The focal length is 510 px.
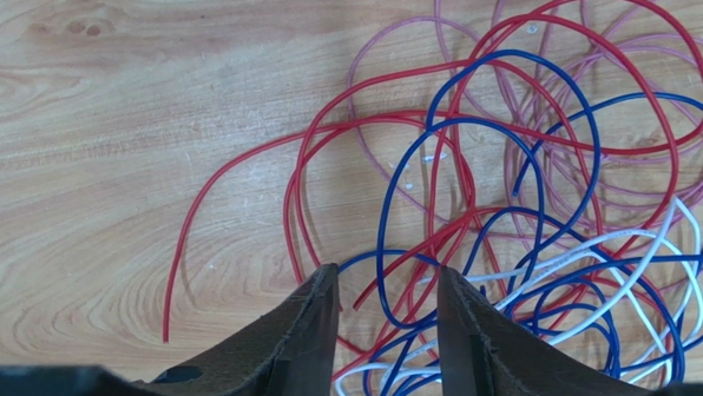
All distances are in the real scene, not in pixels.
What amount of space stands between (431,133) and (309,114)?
0.140 ft

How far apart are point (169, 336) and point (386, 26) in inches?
5.61

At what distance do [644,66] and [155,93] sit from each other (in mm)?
168

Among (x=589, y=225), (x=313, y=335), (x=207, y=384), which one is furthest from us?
(x=589, y=225)

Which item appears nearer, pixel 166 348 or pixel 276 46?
pixel 276 46

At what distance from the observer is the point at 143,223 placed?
0.624 feet

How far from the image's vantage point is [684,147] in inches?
7.00

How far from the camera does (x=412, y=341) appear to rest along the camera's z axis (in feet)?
0.646

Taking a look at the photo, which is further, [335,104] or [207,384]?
[335,104]

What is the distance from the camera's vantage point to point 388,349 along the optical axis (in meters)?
0.202

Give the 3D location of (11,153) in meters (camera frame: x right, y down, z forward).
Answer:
(-0.117, -0.015, 0.184)

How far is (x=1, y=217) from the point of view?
0.191 metres

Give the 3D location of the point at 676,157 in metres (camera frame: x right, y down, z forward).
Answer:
(0.111, -0.014, 0.165)

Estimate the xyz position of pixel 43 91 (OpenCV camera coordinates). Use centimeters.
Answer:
(-10.2, -3.5, 17.8)

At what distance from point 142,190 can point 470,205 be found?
118 millimetres

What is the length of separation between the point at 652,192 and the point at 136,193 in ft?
0.623

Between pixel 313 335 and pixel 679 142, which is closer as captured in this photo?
pixel 313 335

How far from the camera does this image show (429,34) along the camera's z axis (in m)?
0.170

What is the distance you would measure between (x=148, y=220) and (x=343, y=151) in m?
0.076

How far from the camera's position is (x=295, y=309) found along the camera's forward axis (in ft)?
0.352

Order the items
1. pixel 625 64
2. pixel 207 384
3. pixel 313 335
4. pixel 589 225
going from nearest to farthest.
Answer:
pixel 207 384
pixel 313 335
pixel 625 64
pixel 589 225

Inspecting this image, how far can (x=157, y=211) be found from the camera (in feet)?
0.620

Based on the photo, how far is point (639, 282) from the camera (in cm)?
18.6
